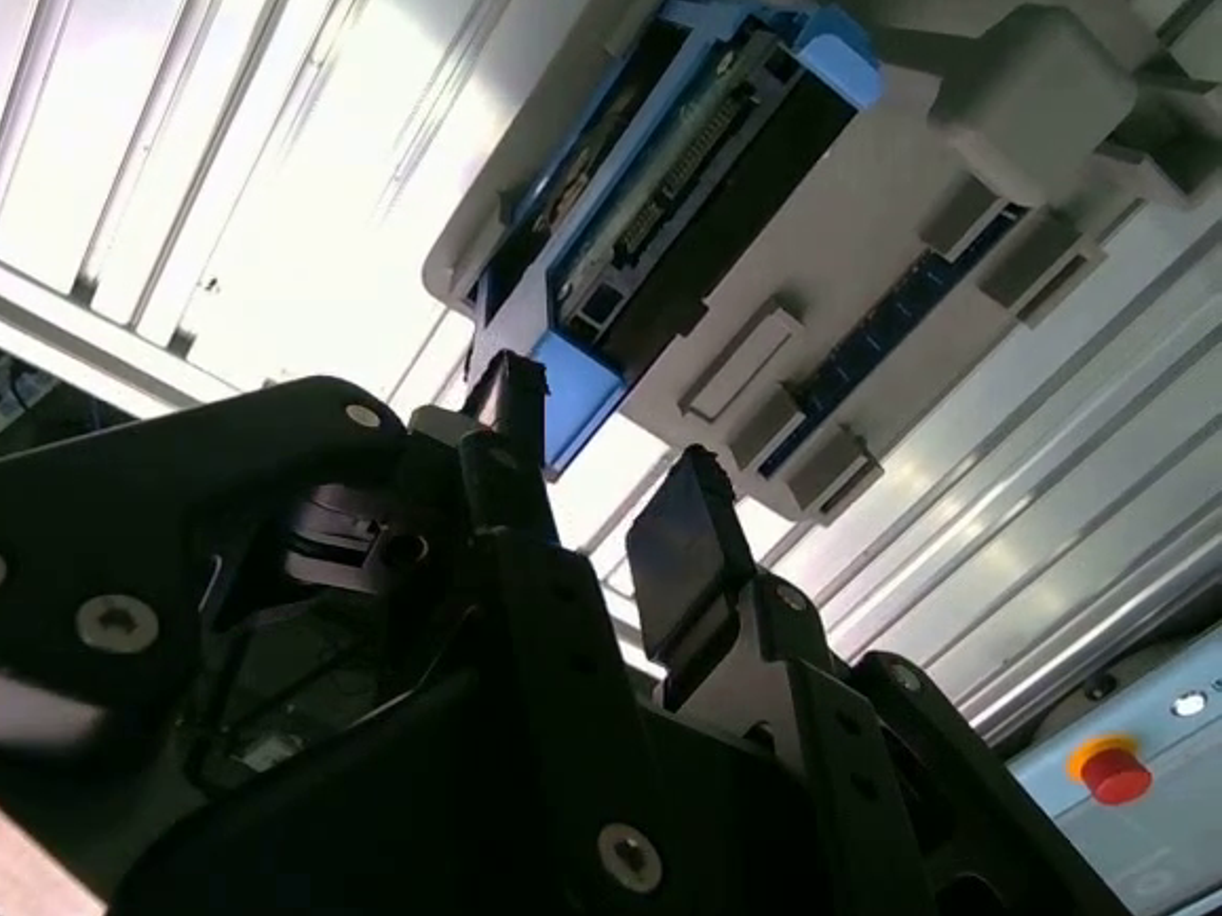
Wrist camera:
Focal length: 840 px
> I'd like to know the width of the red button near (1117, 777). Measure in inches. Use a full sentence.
The real-world width of the red button near (1117, 777) is close to 1.1in.
